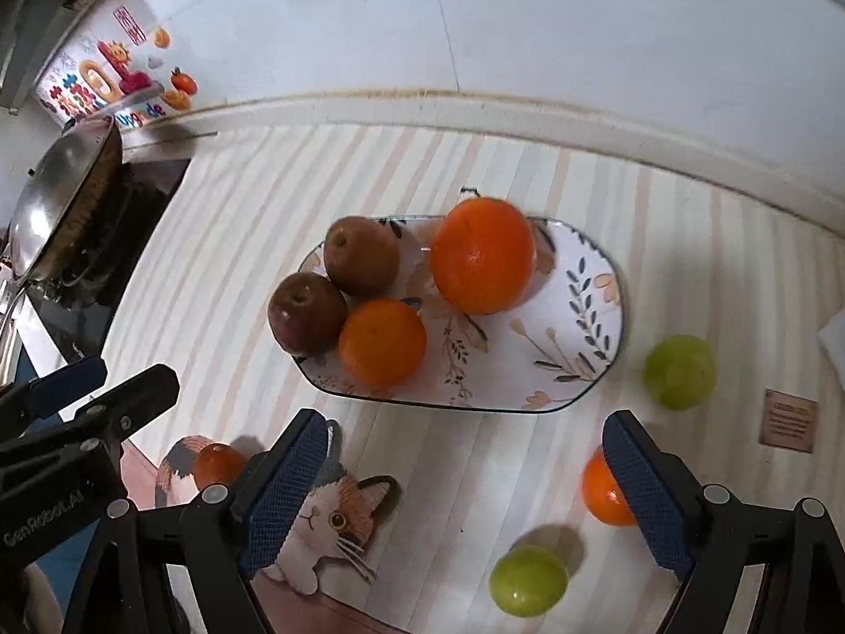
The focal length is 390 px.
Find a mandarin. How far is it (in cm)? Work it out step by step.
Position in the image: (482, 259)
Edge pixels: (476, 315), (489, 198)
Size in the image = √((489 - 476)² + (315 - 198)²) = 118 px
Physical size ≈ 8.2 cm
Distance from the camera = focal length · physical size / size in the image = 390 · 8.2 / 118 = 27.1 cm
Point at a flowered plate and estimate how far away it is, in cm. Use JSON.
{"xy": [533, 357], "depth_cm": 29.0}
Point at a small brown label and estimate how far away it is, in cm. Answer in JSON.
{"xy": [778, 415], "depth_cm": 24.3}
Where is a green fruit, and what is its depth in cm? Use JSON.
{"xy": [678, 374], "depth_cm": 22.9}
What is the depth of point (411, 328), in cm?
27.0
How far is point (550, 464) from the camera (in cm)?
26.6
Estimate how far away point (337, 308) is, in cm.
27.6
